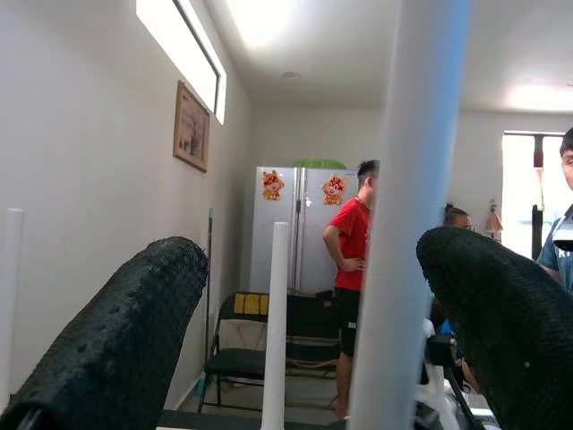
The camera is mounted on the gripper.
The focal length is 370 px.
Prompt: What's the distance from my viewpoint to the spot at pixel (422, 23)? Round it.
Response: approximately 11 centimetres

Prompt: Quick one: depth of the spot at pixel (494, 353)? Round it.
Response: approximately 7 centimetres

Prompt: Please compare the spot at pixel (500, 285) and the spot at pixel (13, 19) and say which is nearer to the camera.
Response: the spot at pixel (500, 285)

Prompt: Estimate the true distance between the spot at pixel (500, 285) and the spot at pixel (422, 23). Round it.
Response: approximately 8 centimetres

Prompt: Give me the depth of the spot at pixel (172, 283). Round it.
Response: approximately 8 centimetres

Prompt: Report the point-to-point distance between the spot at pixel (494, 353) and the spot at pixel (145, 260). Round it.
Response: approximately 7 centimetres

